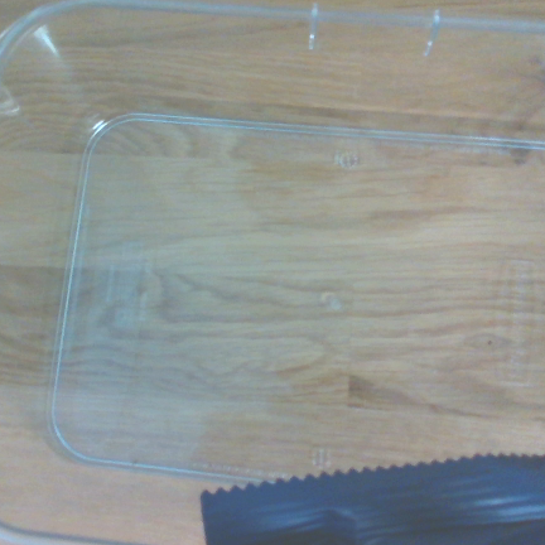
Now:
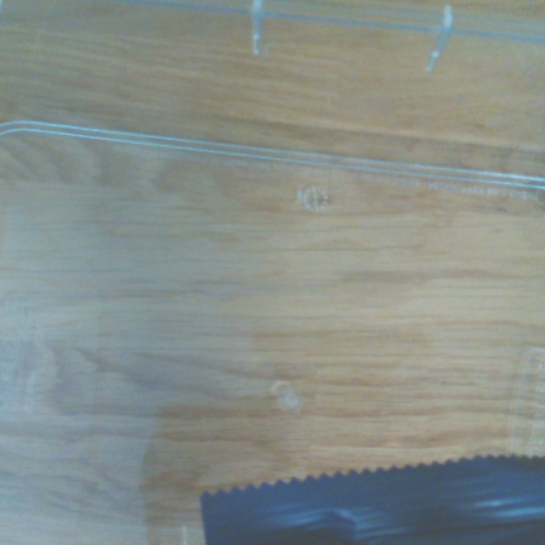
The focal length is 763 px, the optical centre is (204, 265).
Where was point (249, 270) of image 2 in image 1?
[301, 213]
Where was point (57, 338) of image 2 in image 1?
[162, 267]
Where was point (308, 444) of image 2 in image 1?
[349, 337]
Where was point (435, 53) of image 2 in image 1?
[431, 55]
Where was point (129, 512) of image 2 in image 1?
[218, 392]
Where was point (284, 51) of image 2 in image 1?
[321, 57]
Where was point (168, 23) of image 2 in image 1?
[237, 41]
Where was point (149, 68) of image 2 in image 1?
[224, 73]
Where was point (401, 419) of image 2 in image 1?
[418, 316]
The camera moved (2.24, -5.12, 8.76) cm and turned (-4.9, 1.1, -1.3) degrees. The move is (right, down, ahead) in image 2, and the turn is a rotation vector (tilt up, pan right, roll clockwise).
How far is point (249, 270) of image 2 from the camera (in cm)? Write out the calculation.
In image 1: (301, 213)
Lens distortion: small
Corrected for the turn = (301, 213) rotated by (4.9, -1.1, 1.3) degrees = (289, 149)
Shift in y = 149 - 270 = -121 px
Pixels from centre = 149 - 265 = -116 px
Depth = (focal length * move down - pixels from centre * move ahead) / shift = (763 * (-5.12) - (-116) * 8.76) / (-121) = (-3906.56 - (-1016.16)) / (-121) = -2890.4 / (-121) = 23.9 cm
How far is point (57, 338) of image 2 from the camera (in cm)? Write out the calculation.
In image 1: (162, 267)
Lens distortion: small
Corrected for the turn = (162, 267) rotated by (4.9, -1.1, 1.3) degrees = (148, 200)
Shift in y = 200 - 338 = -138 px
Pixels from centre = 200 - 265 = -65 px
Depth = (focal length * move down - pixels from centre * move ahead) / shift = (763 * (-5.12) - (-65) * 8.76) / (-138) = (-3906.56 - (-569.4)) / (-138) = -3337.16 / (-138) = 24.2 cm
